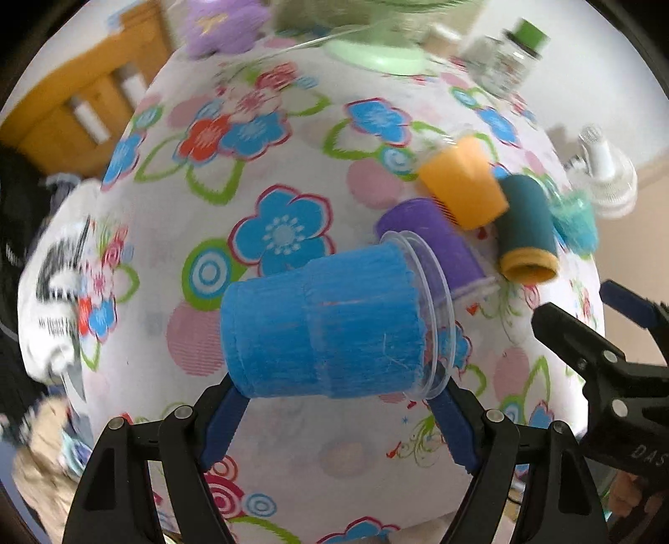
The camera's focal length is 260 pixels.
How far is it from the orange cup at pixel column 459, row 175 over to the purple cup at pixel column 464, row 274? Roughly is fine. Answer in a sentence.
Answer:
I get 95 mm.
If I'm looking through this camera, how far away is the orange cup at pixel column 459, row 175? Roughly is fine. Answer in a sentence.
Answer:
It's roughly 176 mm from the lens.
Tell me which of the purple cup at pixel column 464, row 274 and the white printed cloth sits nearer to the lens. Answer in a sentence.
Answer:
It's the purple cup.
